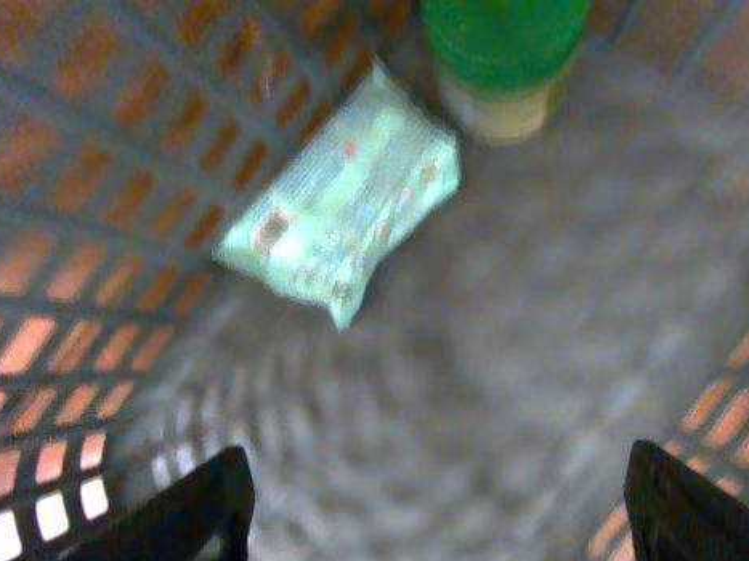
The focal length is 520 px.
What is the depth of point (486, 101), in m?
0.225
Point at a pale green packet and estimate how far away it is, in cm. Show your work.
Location: (368, 178)
Opposite edges: (276, 291), (428, 120)
Apparent size = √((428 - 276)² + (291 - 120)²) = 229 px
Real size ≈ 11.5 cm
Distance = focal length × real size / apparent size = 520 × 11.5 / 229 = 26.1 cm
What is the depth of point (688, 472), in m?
0.082
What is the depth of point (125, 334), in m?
0.244
